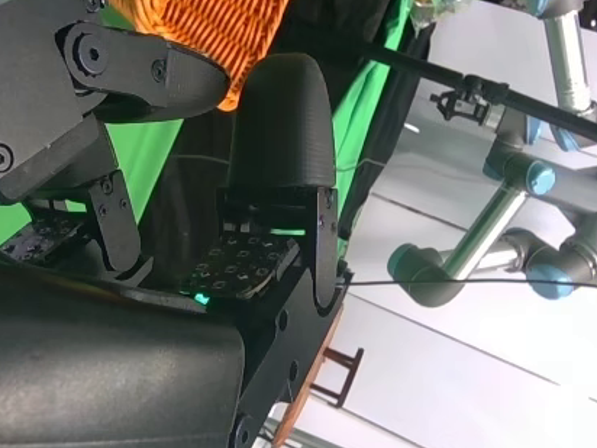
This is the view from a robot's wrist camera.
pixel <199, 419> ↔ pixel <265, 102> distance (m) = 0.10
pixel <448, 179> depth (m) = 1.59
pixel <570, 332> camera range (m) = 1.68
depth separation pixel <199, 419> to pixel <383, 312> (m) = 1.62
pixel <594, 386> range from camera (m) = 1.68
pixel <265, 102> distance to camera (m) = 0.17
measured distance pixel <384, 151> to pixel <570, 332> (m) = 0.91
